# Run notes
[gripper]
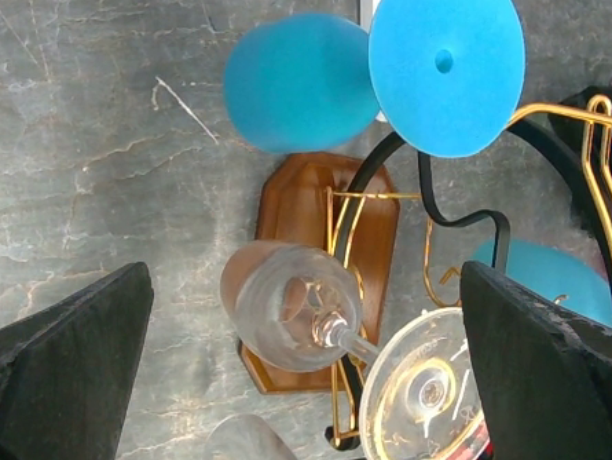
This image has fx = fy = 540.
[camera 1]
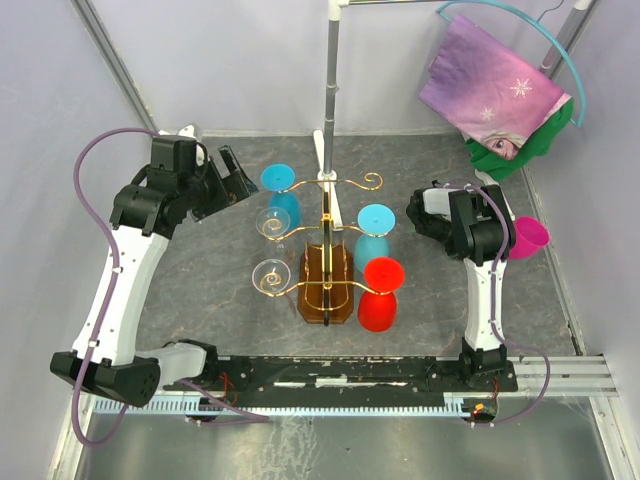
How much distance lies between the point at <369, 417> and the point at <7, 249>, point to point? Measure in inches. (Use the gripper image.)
11.8in
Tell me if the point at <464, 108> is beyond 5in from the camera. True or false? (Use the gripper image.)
True
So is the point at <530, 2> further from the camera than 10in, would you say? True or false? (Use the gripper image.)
True
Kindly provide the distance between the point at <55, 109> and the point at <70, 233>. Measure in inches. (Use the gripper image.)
3.5in
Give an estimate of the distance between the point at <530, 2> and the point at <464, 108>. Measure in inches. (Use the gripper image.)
17.1in
